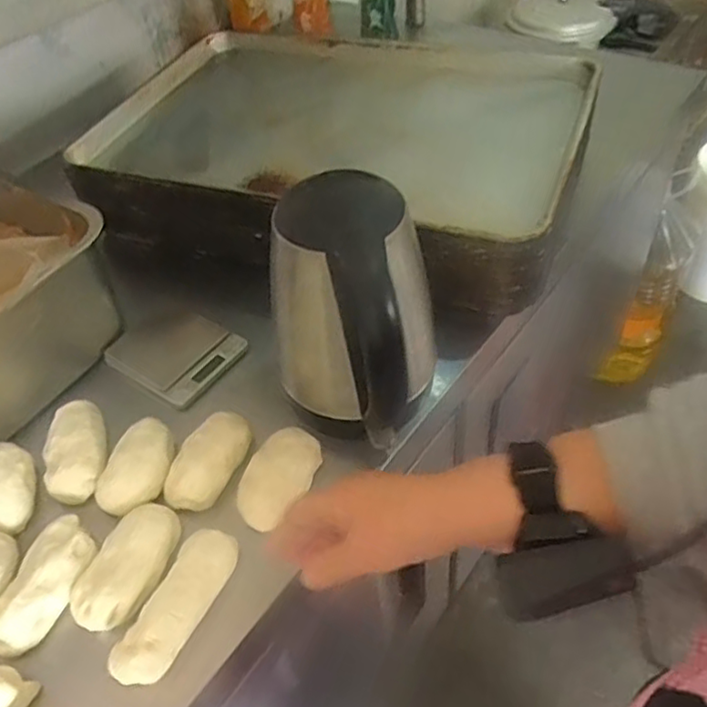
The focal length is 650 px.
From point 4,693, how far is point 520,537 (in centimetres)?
38.8

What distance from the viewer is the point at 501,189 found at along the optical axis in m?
0.759

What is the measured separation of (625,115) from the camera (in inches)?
43.89

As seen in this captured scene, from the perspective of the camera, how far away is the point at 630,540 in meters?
0.340

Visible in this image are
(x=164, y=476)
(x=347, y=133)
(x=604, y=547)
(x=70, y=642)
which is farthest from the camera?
(x=347, y=133)

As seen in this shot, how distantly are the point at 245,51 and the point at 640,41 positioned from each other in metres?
1.610

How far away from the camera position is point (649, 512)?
338mm

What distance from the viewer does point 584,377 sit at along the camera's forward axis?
5.320ft

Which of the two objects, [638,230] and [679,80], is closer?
[679,80]

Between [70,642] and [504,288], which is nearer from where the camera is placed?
[70,642]

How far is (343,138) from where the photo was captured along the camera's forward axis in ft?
2.617

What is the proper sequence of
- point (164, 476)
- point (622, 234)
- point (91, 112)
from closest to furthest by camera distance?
point (164, 476) → point (91, 112) → point (622, 234)

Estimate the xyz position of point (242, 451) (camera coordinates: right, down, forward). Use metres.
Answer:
(-0.103, 0.091, 0.601)

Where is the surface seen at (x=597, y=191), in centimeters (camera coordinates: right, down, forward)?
(48.9, -32.5, 129.5)

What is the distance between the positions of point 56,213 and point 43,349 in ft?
0.478

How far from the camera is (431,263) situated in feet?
2.198

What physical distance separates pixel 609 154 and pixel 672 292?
0.426m

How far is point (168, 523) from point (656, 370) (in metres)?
1.359

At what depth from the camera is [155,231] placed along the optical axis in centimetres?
79.9

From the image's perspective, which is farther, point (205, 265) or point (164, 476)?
point (205, 265)

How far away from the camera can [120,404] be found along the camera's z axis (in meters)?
0.676

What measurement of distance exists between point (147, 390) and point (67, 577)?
8.21 inches

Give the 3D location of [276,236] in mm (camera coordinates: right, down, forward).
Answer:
(-60, -92, 505)
